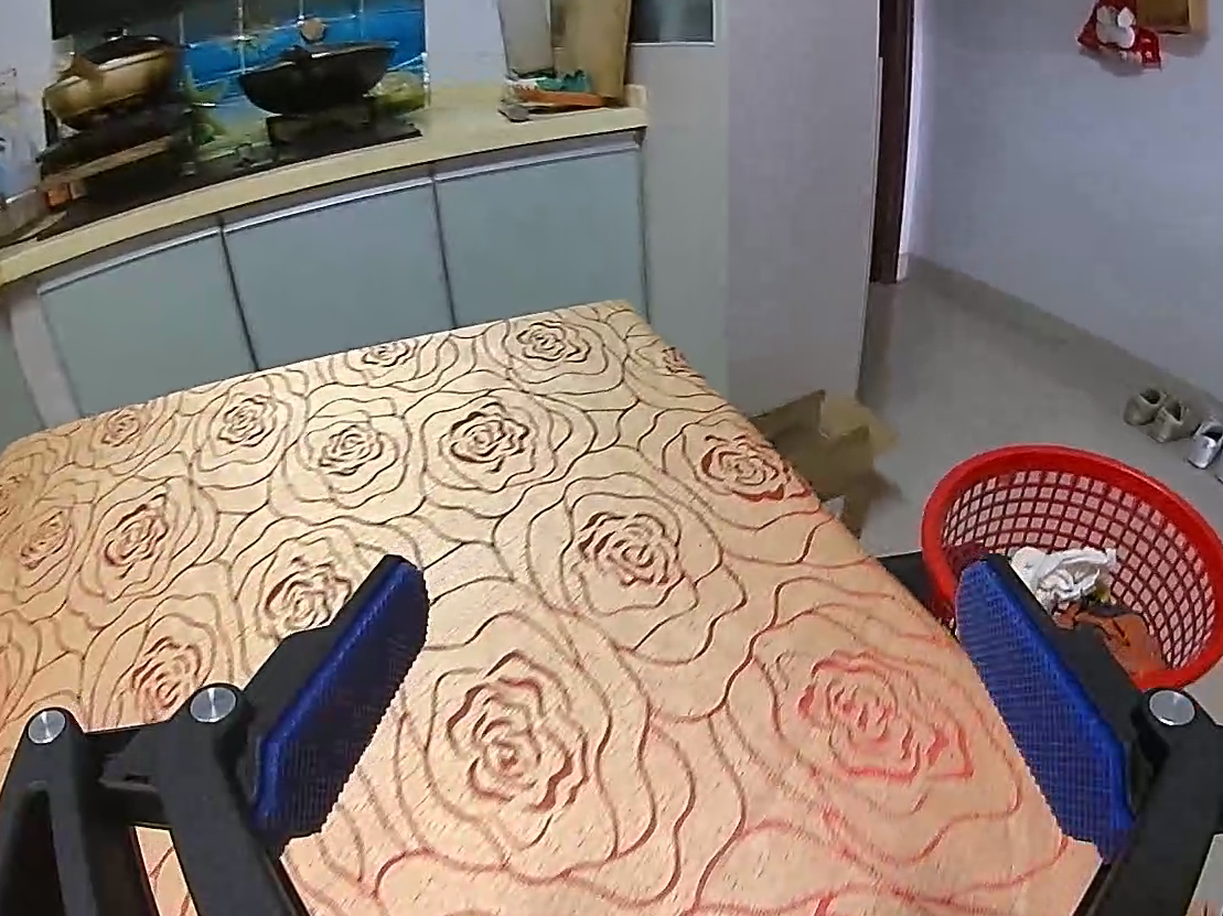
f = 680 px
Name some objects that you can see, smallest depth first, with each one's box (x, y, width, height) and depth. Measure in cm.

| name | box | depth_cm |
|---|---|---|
| black wok | [242, 44, 149, 72] | 95.1 |
| shoe | [1148, 396, 49, 48] | 152.7 |

